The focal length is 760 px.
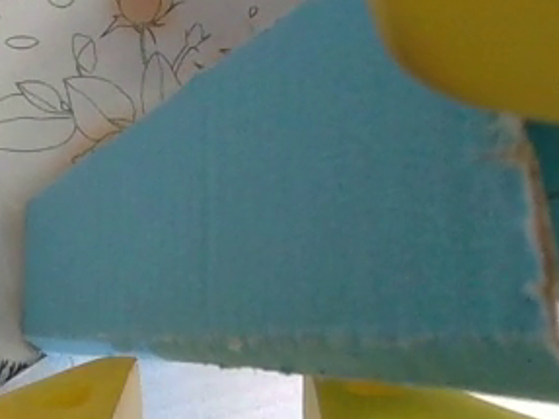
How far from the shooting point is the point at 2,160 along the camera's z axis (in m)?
0.155

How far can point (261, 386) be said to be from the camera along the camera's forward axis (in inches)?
6.68

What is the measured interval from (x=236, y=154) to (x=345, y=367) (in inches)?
0.98

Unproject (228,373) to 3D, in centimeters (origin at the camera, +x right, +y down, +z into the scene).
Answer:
(-1.1, 3.4, 16.7)

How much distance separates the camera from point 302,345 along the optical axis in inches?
2.72

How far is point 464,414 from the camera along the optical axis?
0.078 meters

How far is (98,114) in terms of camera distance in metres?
0.170

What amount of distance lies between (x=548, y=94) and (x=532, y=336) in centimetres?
1.8

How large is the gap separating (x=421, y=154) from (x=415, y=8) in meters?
0.021

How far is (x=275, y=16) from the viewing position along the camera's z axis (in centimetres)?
20.5

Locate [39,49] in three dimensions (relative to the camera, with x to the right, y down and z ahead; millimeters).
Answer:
(-55, -36, 167)

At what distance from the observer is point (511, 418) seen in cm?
7.7

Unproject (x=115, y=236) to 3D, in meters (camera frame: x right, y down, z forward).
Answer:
(-0.023, 0.004, 0.107)

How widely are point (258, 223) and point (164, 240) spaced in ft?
0.071

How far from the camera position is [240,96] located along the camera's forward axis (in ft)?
0.264

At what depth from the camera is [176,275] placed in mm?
89

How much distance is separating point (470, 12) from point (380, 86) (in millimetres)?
27
